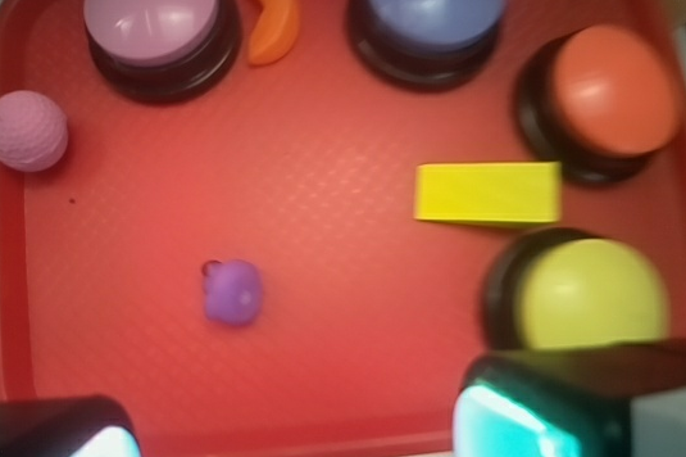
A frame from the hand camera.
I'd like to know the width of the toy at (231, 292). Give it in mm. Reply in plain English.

Width-wise, the toy at (231, 292) comes in at 28 millimetres.

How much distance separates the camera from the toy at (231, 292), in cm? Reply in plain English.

The toy at (231, 292) has a depth from the camera of 20.1 centimetres.

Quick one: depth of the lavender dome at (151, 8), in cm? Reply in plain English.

The distance from the camera to the lavender dome at (151, 8) is 20.5 centimetres.

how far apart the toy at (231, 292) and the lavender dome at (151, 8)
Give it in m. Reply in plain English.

The distance of the toy at (231, 292) from the lavender dome at (151, 8) is about 0.148 metres.

